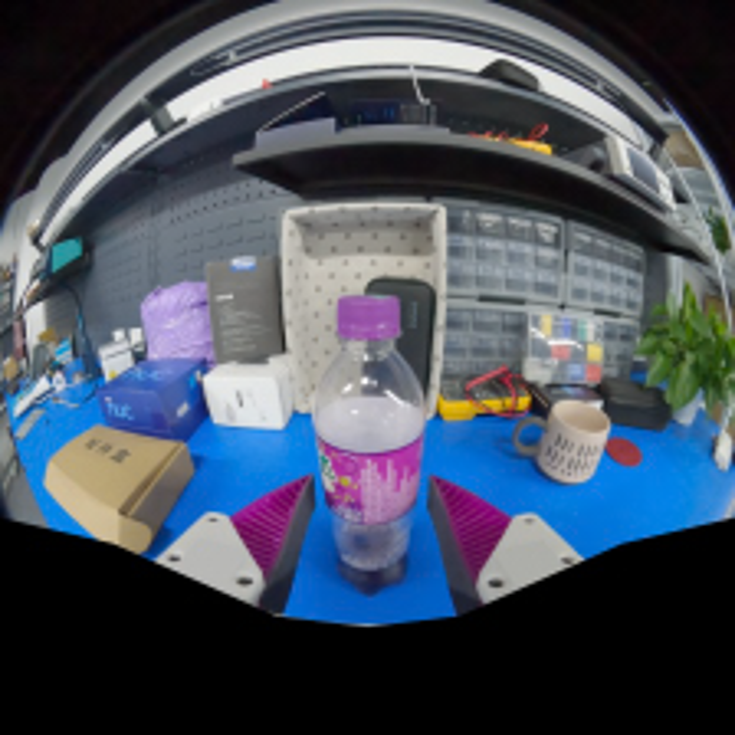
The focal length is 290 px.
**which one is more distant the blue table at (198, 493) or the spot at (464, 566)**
the blue table at (198, 493)

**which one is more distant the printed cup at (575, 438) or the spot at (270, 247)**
the spot at (270, 247)

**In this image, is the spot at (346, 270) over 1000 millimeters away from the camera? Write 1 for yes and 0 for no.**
0

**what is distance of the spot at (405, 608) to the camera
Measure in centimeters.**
around 17.3 centimeters

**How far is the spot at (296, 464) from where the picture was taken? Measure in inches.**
around 14.7 inches

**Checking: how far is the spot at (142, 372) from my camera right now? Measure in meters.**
around 0.418 meters

